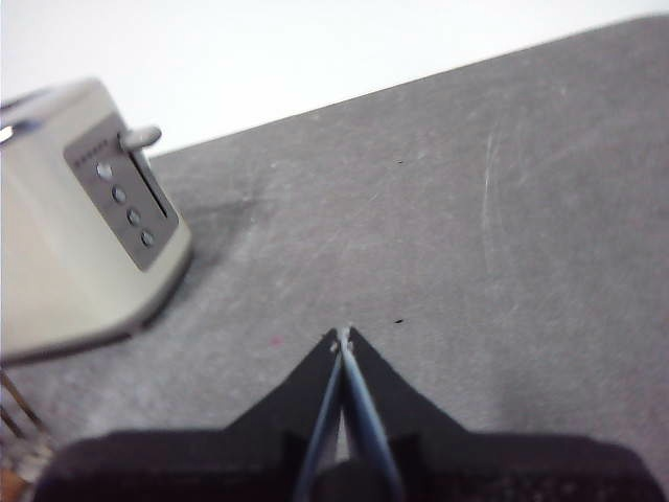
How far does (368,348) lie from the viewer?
0.369 ft

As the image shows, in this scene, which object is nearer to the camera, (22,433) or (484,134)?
(22,433)

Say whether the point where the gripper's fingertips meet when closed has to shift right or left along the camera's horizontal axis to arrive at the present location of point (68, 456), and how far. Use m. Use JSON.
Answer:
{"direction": "left", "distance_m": 0.033}

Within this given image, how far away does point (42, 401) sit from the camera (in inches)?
14.25

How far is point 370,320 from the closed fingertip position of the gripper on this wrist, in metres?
0.199

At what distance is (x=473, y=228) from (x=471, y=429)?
175 millimetres

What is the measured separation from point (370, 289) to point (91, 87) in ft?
0.884

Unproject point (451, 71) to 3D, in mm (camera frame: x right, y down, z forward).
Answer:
(163, -267, 711)

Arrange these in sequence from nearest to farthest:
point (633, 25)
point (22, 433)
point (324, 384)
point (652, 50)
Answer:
point (324, 384) → point (22, 433) → point (652, 50) → point (633, 25)

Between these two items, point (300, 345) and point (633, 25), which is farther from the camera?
point (633, 25)

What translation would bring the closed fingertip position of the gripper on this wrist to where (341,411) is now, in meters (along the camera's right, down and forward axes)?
(-0.001, 0.011, -0.005)

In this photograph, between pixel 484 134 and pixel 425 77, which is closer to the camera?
pixel 484 134

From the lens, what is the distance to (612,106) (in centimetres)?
45.7

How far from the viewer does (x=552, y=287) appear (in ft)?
0.958

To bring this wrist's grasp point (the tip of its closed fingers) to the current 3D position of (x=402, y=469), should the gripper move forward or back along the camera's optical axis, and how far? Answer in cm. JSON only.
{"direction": "back", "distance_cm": 5.8}

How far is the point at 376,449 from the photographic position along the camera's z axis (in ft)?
0.271

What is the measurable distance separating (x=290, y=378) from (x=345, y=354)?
0.017m

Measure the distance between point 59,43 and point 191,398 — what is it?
27.53 inches

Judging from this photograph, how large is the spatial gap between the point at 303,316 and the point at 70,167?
0.638ft

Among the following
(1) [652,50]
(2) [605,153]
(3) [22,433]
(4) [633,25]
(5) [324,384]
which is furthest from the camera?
(4) [633,25]

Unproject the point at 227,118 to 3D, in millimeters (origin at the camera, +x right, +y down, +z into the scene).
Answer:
(-194, -219, 794)

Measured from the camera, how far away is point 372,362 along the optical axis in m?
0.106

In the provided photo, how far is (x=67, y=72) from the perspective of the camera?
0.771 m

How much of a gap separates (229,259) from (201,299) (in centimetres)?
5.7

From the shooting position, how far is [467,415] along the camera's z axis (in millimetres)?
239

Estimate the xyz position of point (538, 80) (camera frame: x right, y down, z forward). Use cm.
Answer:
(23.7, -20.4, 57.2)

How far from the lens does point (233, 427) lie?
0.080m
